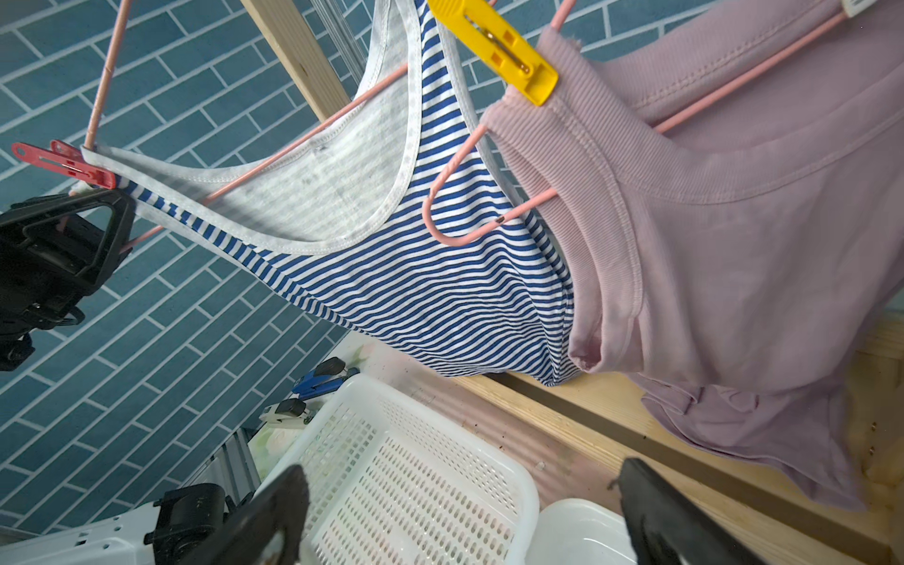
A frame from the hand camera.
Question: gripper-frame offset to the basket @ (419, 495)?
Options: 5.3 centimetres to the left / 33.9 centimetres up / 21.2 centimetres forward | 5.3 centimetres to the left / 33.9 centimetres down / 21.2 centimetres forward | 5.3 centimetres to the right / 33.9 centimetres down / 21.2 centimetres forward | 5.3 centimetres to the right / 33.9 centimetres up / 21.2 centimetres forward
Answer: 5.3 centimetres to the left / 33.9 centimetres down / 21.2 centimetres forward

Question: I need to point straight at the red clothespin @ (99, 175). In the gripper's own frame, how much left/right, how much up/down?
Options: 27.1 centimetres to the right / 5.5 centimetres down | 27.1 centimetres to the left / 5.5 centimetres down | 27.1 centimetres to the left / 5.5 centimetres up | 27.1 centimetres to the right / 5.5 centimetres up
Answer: 27.1 centimetres to the left / 5.5 centimetres up

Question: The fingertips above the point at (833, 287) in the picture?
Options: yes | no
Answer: no

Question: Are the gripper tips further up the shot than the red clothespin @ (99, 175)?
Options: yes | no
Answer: no

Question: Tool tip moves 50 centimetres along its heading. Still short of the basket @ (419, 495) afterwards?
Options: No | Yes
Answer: No

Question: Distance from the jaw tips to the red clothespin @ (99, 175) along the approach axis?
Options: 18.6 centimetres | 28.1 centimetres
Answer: 18.6 centimetres

